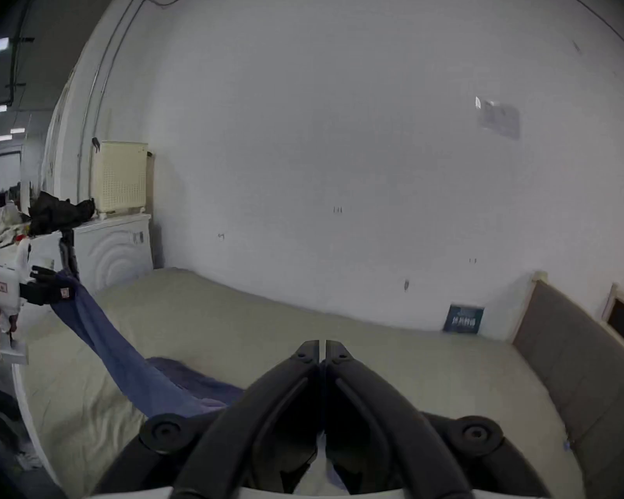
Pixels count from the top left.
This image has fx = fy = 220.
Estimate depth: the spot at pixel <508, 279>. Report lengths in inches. 28 in
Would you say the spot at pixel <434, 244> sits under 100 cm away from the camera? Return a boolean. true
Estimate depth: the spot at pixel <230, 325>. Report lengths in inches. 32 in
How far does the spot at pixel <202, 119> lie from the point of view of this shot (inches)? 41 in
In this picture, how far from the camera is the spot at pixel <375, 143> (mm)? 801 mm
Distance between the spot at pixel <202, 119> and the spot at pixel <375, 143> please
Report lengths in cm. 99 cm
